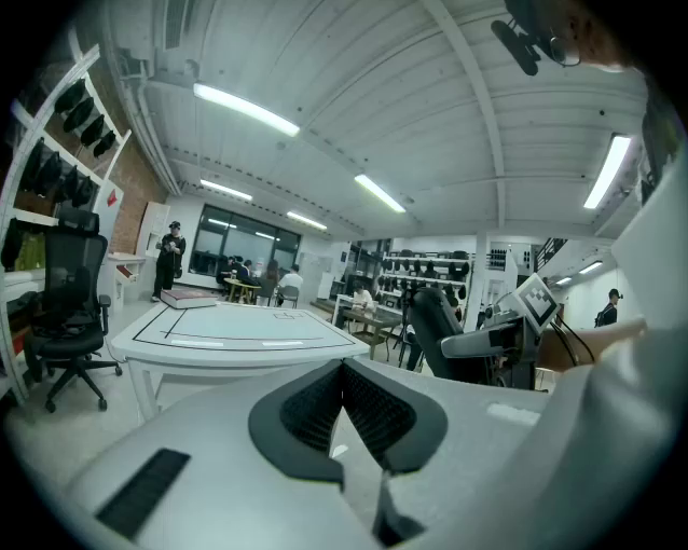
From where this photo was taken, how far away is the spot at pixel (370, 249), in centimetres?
approximately 603.7 centimetres
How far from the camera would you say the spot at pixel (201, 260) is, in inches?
approximately 158.7 inches
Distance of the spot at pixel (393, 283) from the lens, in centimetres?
approximately 370.5 centimetres
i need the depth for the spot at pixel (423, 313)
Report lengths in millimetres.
approximately 199 millimetres
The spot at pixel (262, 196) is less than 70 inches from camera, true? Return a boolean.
false
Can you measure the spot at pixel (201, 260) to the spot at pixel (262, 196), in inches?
approximately 107.4 inches
